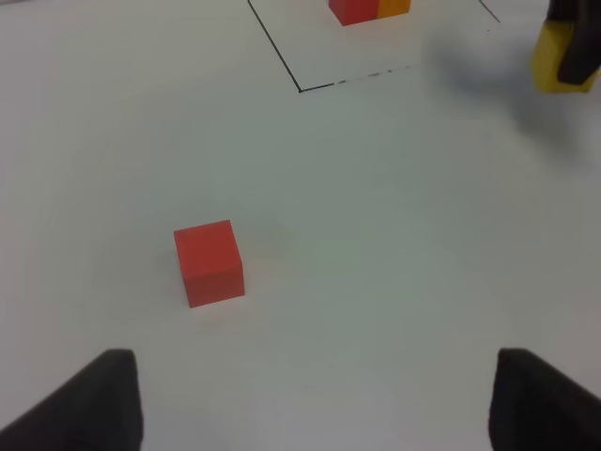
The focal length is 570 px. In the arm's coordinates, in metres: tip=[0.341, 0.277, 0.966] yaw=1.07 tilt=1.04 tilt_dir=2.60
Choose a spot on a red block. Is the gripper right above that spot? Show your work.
Red block: pixel (208, 263)
Where the gripper would land: below the image
Gap right in the image ~ -0.052 m
Gap up in the image ~ 0.157 m
Image right, in the arm's axes = (cos(yaw), sin(yaw)) = (cos(1.07), sin(1.07)) = (0.480, 0.877)
Image up, in the arm's axes = (-sin(yaw), cos(yaw)) = (-0.877, 0.480)
Move = gap right * image right + gap up * image up = -0.052 * (0.480, 0.877) + 0.157 * (-0.877, 0.480) = (-0.163, 0.030) m
Goal = tip + move = (0.341, 0.277) + (-0.163, 0.030) = (0.178, 0.307) m
Distance to move = sqrt((-0.163)**2 + 0.030**2) = 0.166 m
Lined up (within 0.02 m)? 0.166 >= 0.02, so no
